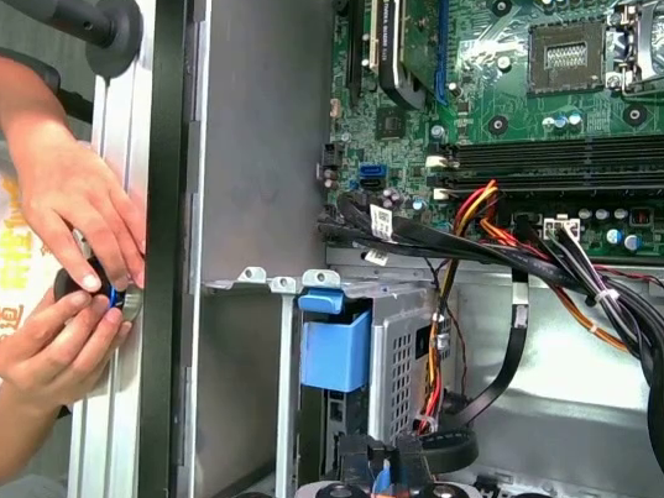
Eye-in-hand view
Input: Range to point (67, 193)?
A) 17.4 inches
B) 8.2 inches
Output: A
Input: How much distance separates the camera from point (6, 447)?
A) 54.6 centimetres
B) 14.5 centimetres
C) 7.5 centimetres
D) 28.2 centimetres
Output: A
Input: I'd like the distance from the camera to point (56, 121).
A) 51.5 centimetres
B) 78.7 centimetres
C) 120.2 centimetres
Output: A
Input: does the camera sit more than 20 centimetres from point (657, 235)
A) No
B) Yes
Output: B
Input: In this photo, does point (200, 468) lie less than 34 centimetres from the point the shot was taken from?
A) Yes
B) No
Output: A
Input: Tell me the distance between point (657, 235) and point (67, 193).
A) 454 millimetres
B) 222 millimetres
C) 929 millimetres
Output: A
